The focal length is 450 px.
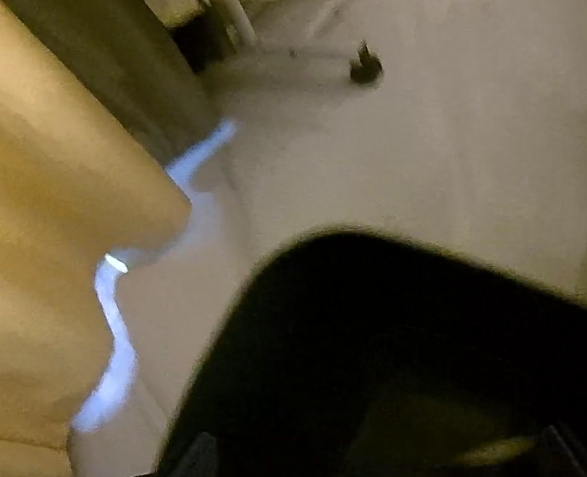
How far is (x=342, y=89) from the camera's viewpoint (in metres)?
0.645

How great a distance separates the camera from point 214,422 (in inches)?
8.51

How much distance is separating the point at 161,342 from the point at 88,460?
0.220 m

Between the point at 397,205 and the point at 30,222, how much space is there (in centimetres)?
43.6

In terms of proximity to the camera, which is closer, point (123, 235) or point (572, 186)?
point (572, 186)

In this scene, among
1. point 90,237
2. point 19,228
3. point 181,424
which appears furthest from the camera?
point 90,237

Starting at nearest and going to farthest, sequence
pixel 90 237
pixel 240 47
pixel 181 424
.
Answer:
pixel 181 424 → pixel 90 237 → pixel 240 47

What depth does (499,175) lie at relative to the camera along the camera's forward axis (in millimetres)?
496

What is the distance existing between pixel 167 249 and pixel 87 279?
129 millimetres

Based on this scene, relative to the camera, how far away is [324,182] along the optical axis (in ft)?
1.902

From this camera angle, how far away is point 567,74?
528 mm

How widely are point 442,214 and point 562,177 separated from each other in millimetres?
158

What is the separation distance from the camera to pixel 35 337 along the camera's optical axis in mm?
455

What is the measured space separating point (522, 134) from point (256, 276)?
44.9 centimetres

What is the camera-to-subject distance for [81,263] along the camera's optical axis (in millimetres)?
540

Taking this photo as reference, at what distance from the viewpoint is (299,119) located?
645mm

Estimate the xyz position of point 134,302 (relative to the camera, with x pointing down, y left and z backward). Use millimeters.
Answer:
(85, 233, -616)

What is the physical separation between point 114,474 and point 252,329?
0.467 meters

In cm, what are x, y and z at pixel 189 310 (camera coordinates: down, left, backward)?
(9.2, 14.0, -57.6)

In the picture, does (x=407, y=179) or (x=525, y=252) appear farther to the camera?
(x=407, y=179)

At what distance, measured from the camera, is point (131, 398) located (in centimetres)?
55.7

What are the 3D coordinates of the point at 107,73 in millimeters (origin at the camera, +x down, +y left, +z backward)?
(-204, 232, -485)

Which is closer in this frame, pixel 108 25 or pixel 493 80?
pixel 108 25
